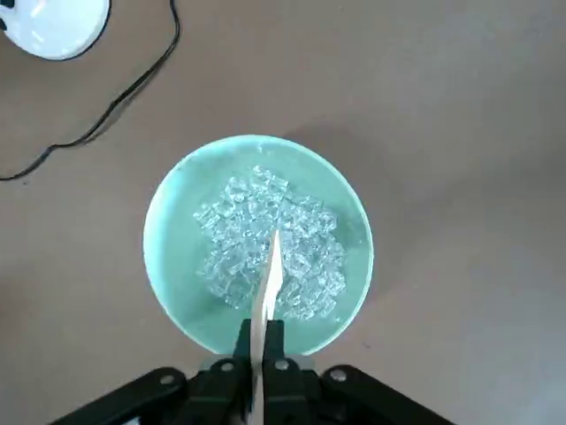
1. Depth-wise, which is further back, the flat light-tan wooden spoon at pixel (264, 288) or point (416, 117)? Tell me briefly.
Point (416, 117) sits farther back.
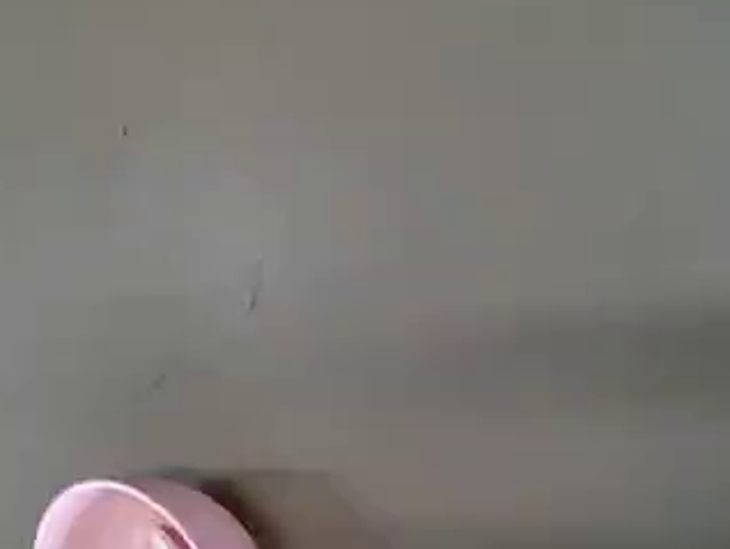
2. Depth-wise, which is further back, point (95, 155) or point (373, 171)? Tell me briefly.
Point (95, 155) sits farther back.
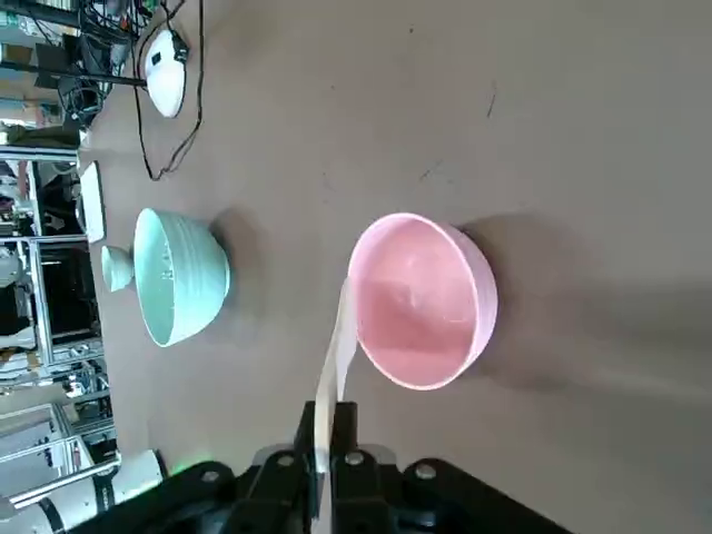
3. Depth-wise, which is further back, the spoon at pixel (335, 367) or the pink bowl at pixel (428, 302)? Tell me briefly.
The pink bowl sits farther back.
